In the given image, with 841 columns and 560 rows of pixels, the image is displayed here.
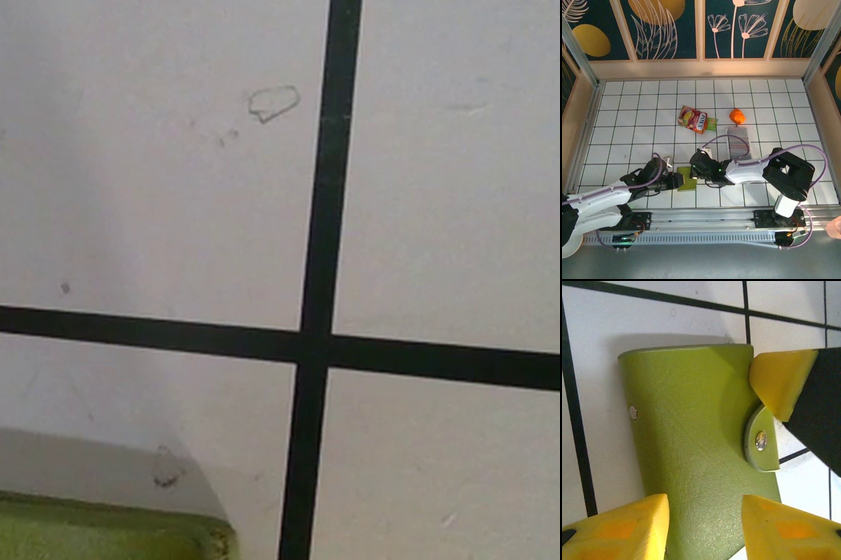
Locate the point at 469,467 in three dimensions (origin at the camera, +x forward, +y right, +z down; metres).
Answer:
(0.091, 0.020, 0.021)

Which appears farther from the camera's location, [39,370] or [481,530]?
[39,370]

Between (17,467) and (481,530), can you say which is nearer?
(481,530)

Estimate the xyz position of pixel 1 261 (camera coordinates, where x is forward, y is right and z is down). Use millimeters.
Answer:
(114, -41, -3)

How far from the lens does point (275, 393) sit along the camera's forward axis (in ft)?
0.32

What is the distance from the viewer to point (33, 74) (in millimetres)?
115

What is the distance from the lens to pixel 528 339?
0.09 metres

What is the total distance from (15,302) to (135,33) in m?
0.04

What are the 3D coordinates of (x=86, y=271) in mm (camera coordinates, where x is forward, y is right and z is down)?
(109, -27, -1)

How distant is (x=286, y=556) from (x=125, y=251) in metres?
0.04

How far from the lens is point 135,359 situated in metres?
0.10

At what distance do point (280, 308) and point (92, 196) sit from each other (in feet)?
0.10

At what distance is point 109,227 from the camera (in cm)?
10.9

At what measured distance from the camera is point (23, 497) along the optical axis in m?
0.11

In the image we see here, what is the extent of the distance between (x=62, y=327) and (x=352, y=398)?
4.2 centimetres

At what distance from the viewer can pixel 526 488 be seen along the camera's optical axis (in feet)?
0.29

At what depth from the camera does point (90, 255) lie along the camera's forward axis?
109 millimetres

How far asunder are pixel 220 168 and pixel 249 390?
28mm

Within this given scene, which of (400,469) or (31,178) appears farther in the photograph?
(31,178)

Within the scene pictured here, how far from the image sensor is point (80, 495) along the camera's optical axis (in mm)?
106

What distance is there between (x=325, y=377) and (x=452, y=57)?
0.04 metres
